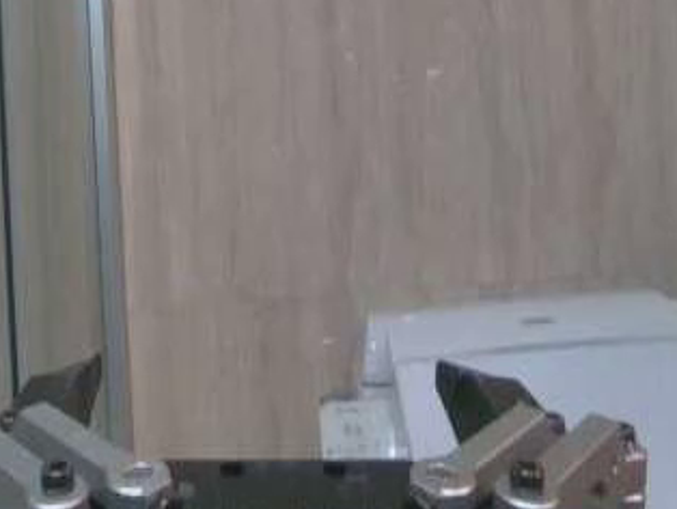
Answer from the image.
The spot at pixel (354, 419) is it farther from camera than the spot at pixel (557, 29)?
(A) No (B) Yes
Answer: A
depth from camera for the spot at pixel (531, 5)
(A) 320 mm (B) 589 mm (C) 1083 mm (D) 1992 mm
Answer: C
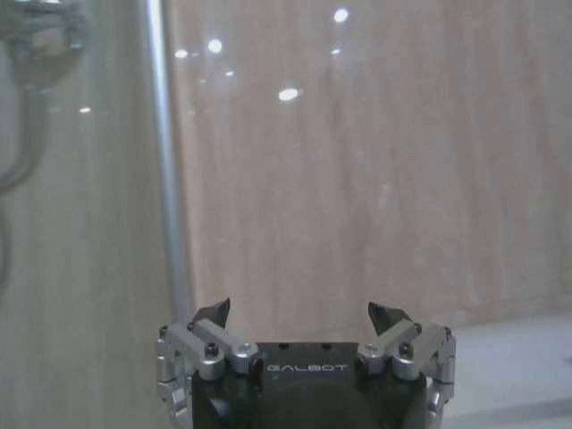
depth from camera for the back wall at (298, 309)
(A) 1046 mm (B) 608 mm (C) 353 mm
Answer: B
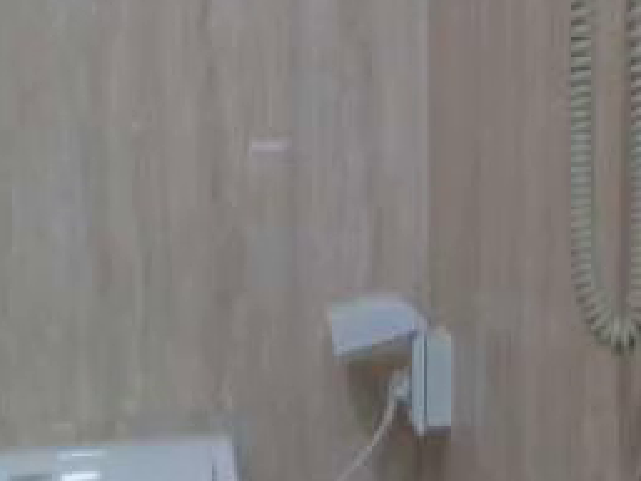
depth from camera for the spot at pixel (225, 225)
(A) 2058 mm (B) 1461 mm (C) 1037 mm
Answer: C
